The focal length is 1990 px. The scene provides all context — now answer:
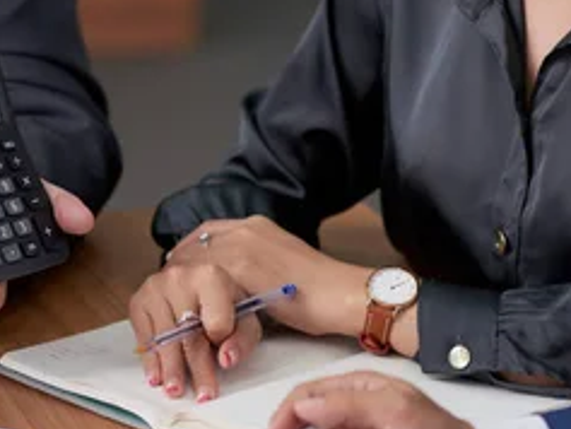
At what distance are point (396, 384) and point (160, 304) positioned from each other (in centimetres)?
32

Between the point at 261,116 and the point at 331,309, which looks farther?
the point at 261,116

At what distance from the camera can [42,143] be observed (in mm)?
1842

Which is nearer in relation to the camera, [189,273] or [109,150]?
[189,273]

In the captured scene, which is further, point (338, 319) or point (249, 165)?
point (249, 165)

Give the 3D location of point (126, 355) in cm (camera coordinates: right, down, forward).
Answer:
(-13, 11, 157)

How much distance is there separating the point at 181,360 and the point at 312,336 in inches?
6.5

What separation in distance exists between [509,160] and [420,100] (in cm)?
11

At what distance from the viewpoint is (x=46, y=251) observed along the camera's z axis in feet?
5.25

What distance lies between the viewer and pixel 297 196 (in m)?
1.86

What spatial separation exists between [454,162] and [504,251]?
0.30 ft

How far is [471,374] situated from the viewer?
155 cm

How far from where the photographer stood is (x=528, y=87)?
68.3 inches

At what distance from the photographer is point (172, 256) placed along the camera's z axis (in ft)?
5.59

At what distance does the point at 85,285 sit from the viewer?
1753mm

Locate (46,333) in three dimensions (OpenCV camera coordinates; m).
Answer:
(-0.20, 0.10, 1.63)

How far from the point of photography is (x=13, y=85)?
1900 mm

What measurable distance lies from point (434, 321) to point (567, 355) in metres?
0.11

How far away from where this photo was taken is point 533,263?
172 cm

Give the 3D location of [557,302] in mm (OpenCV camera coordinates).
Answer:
(216, 70, 1580)

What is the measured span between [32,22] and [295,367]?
21.5 inches
